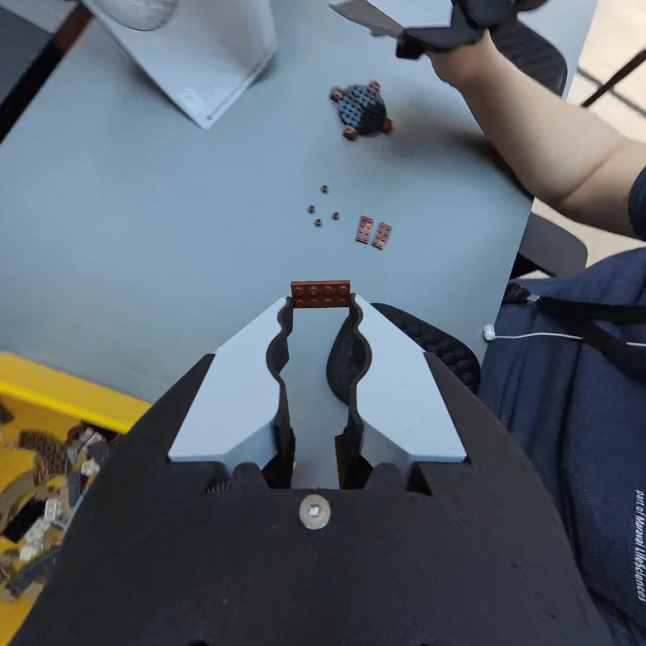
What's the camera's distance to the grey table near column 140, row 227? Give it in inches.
11 in

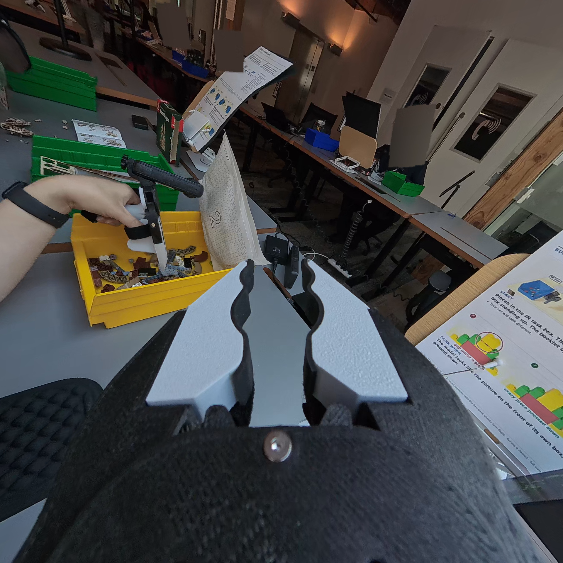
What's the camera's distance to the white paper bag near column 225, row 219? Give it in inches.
19 in

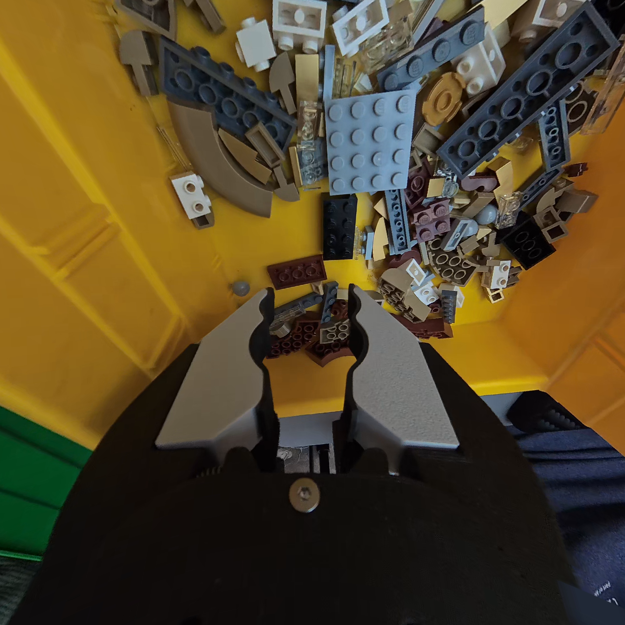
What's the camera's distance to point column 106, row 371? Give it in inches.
3 in

